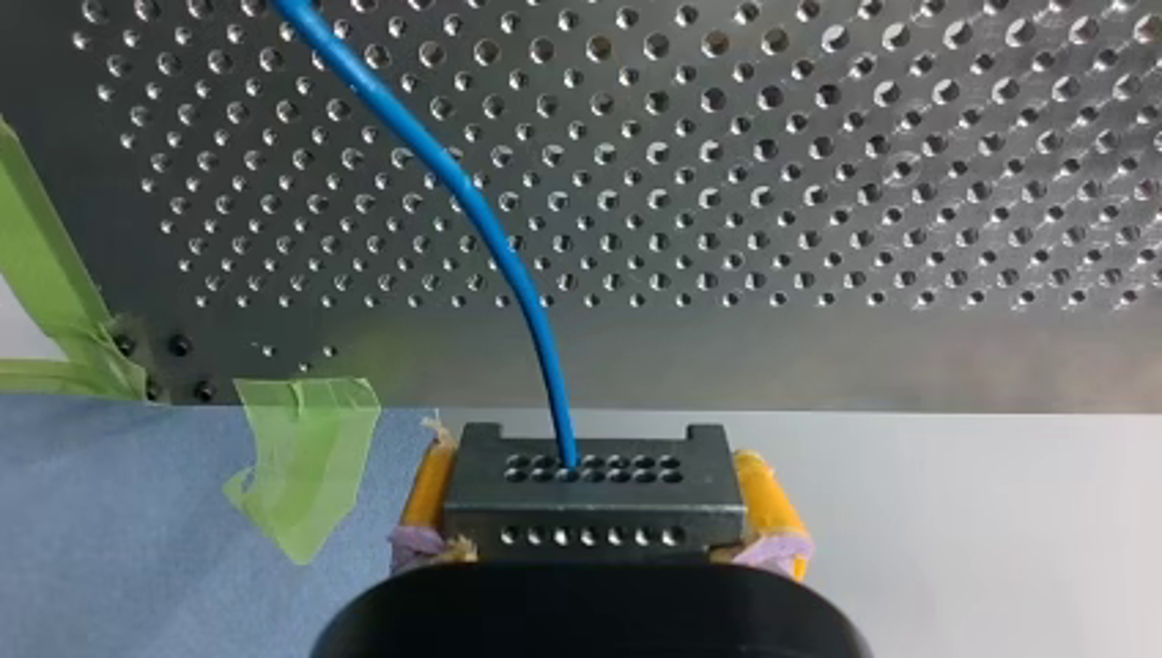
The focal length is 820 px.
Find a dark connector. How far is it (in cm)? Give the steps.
Position in the image: (593, 489)
Endpoints: (445, 490), (741, 494)
Size in pixels = √((741 − 445)² + (494 − 490)²) = 296 px
Physical size ≈ 4.1 cm
Distance = focal length × physical size ÷ size in pixels = 820 × 4.1 ÷ 296 = 11.4 cm
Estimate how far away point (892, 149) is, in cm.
30.6
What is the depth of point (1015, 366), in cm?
36.8
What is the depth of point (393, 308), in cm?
37.5
